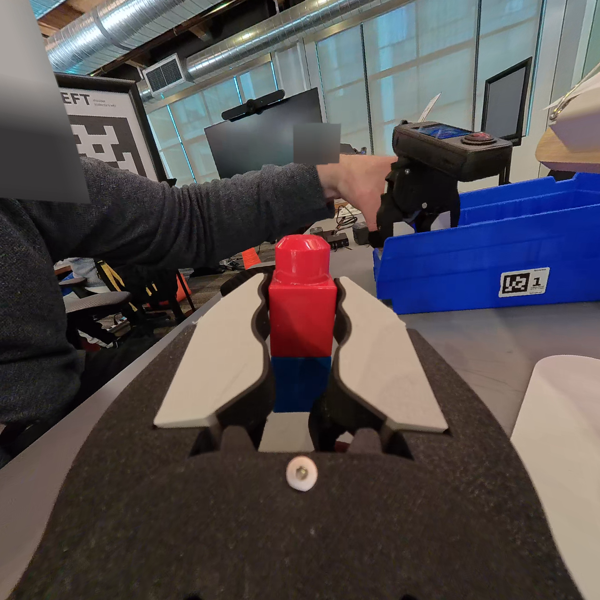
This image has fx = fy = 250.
> Camera-wise, pixel x=193, y=28 or pixel x=283, y=338, which is closer?
pixel x=283, y=338
> Find the real distance, not the image one, between pixel x=283, y=338 and pixel x=538, y=372. I need it in m. A rough figure will do.
0.2 metres
> Which object lies further away from the lens, pixel x=177, y=105 or pixel x=479, y=101?
pixel x=177, y=105
> camera distance: pixel x=562, y=103 less than pixel x=174, y=42? Reply YES or NO.
YES
> What's the as-the-crow-flies distance from pixel x=174, y=42 to pixel x=479, y=101, in m? A rough figure will do.
4.7 metres
> Range to pixel x=538, y=372, in m? A rough figure will do.
0.2 metres
